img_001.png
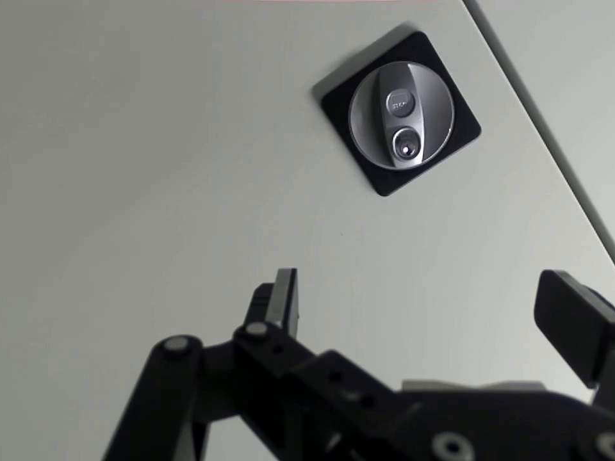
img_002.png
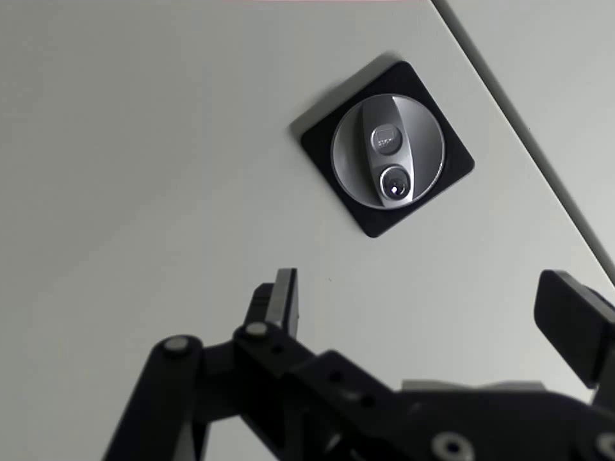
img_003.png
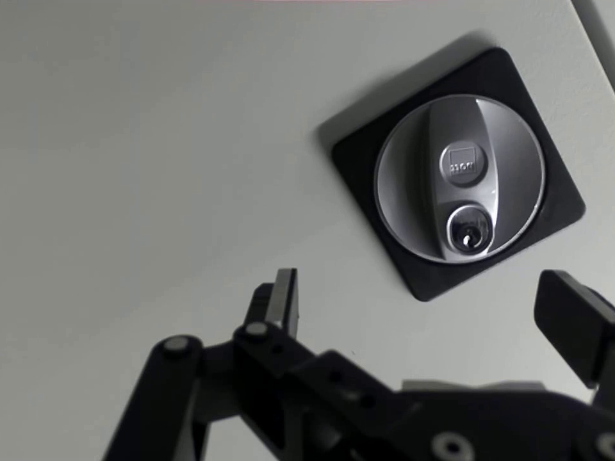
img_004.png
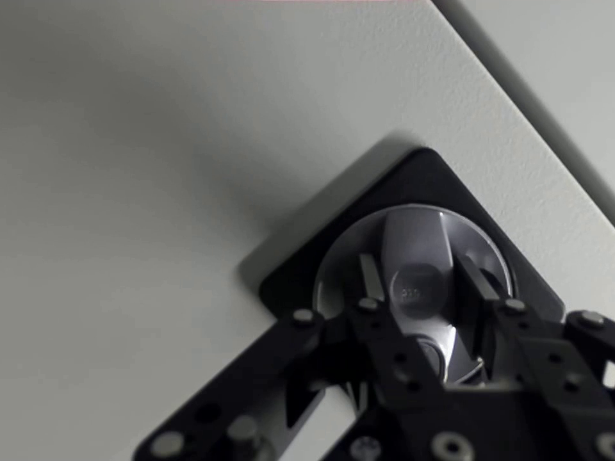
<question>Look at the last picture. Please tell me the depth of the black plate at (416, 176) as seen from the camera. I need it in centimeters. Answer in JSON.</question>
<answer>{"estimate_cm": 15.7}</answer>
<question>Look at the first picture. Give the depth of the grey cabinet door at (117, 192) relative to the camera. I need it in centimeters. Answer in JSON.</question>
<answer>{"estimate_cm": 34.3}</answer>
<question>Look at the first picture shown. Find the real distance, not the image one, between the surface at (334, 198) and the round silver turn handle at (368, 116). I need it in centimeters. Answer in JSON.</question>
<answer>{"estimate_cm": 6.4}</answer>
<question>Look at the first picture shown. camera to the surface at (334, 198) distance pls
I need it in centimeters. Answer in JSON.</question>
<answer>{"estimate_cm": 33.0}</answer>
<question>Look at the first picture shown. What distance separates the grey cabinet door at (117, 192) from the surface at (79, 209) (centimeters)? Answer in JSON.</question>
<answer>{"estimate_cm": 3.3}</answer>
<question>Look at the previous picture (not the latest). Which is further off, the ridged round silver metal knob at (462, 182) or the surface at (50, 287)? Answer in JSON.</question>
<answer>{"estimate": "surface at (50, 287)"}</answer>
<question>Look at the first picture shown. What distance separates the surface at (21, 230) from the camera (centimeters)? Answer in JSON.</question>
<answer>{"estimate_cm": 35.5}</answer>
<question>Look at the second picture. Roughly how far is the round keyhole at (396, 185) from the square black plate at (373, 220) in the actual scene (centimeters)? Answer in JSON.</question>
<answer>{"estimate_cm": 3.1}</answer>
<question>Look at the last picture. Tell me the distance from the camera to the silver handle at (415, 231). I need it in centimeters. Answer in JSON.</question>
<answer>{"estimate_cm": 15.7}</answer>
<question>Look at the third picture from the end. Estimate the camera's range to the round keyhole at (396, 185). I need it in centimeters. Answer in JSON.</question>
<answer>{"estimate_cm": 27.9}</answer>
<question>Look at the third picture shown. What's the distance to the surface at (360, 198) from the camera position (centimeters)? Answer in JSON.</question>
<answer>{"estimate_cm": 19.8}</answer>
